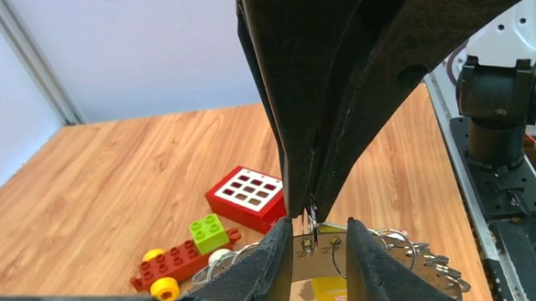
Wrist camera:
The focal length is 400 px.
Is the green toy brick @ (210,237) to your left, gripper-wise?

yes

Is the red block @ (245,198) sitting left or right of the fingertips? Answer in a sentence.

Compared with the jaws, the red block @ (245,198) is off to the left.

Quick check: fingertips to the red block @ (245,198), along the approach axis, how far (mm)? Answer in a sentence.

The approach depth from the fingertips to the red block @ (245,198) is about 198 millimeters.

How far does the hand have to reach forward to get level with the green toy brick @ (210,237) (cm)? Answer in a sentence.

To be level with the green toy brick @ (210,237), the gripper must still advance 13.1 centimeters.

